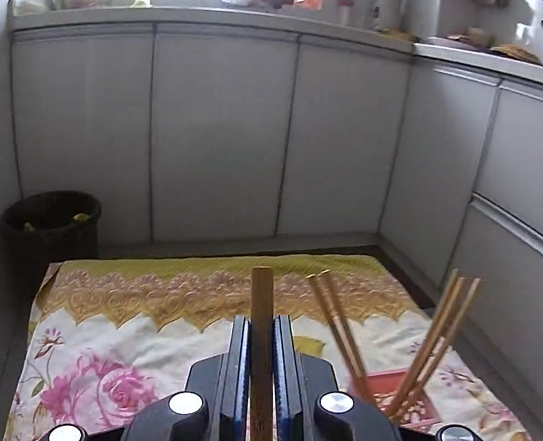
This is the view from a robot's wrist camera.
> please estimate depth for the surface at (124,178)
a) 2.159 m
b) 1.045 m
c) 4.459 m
b) 1.045 m
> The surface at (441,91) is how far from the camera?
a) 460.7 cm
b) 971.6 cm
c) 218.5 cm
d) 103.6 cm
d) 103.6 cm
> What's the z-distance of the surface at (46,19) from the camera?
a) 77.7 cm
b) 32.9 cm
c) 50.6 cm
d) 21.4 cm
a) 77.7 cm
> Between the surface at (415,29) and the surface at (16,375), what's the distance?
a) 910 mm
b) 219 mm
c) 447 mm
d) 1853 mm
d) 1853 mm
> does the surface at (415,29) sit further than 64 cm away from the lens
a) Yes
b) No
a) Yes
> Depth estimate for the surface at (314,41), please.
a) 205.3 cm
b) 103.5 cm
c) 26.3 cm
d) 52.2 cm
b) 103.5 cm
